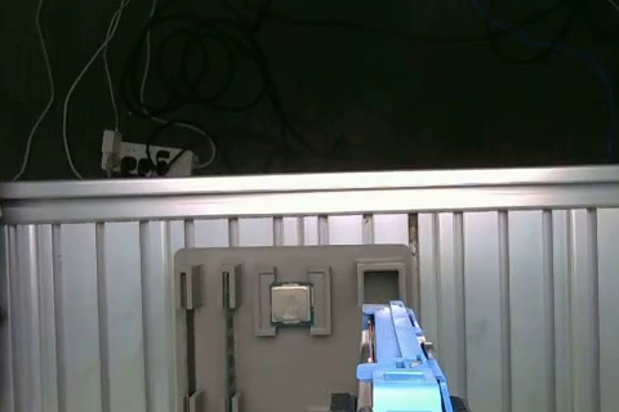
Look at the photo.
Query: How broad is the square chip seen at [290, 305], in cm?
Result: roughly 3.4 cm
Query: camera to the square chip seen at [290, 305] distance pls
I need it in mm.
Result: roughly 434 mm
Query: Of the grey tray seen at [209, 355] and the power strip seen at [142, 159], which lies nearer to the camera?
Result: the grey tray
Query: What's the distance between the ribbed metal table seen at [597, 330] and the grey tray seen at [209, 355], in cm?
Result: roughly 34.5 cm
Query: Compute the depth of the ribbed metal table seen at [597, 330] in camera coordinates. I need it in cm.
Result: roughly 45.6 cm
